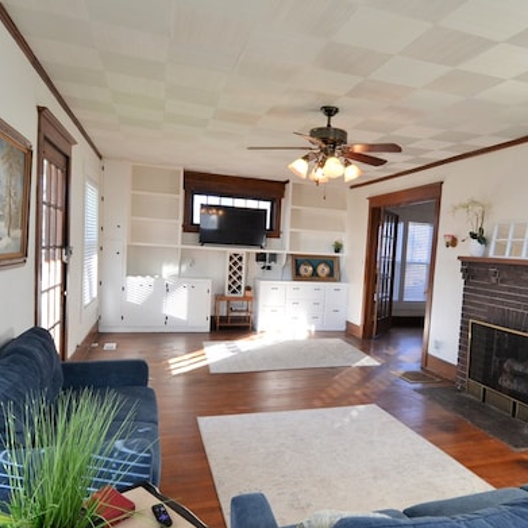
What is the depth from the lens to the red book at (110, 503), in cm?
153.0
